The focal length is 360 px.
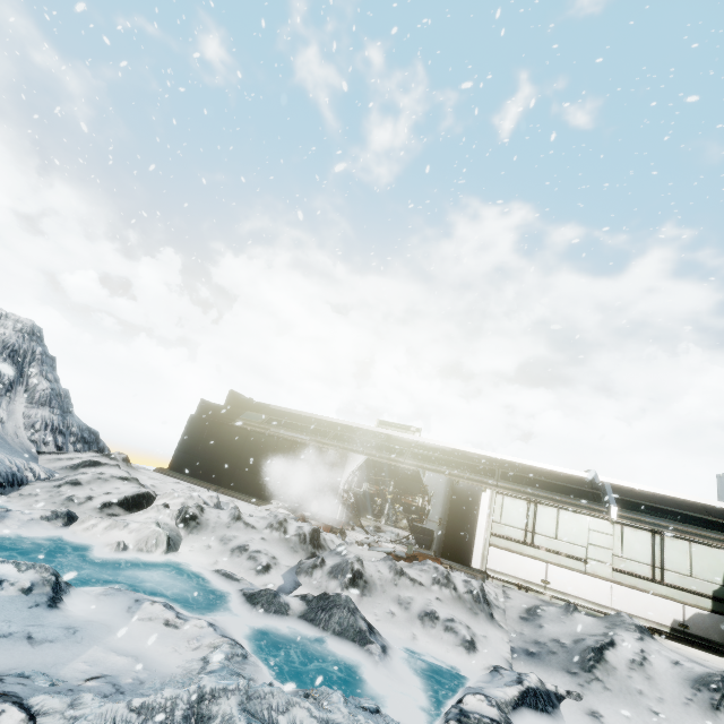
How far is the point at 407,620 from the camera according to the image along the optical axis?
8.13 metres

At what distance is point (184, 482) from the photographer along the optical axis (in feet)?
51.1

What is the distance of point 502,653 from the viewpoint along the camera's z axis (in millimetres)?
7859

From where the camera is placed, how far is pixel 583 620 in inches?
366

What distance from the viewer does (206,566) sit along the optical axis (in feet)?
28.4

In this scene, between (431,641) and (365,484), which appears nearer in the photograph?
(431,641)

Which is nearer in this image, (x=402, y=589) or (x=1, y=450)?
(x=402, y=589)

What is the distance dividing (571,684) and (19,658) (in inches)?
353

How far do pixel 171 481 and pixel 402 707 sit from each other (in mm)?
12809

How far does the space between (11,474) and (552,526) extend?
16.5 meters

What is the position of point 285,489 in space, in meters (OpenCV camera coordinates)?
(-3.20, 5.34, 15.19)

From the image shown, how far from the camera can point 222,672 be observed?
455 centimetres

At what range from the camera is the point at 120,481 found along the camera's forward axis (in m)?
11.4

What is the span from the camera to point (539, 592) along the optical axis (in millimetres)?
11609

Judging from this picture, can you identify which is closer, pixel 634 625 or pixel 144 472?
pixel 634 625

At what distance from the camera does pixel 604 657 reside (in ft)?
25.1

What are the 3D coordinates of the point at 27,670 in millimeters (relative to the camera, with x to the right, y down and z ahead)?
(-3522, 3248, 3814)

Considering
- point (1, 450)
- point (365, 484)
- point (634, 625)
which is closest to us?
point (634, 625)

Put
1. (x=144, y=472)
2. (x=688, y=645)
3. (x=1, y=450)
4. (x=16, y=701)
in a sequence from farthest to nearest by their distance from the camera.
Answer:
(x=144, y=472), (x=1, y=450), (x=688, y=645), (x=16, y=701)

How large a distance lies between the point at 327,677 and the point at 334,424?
12.8m

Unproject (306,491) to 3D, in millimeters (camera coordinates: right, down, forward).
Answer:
(-2313, 5350, 14953)

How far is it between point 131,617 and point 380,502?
1635cm

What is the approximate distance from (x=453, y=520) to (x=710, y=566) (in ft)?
24.5
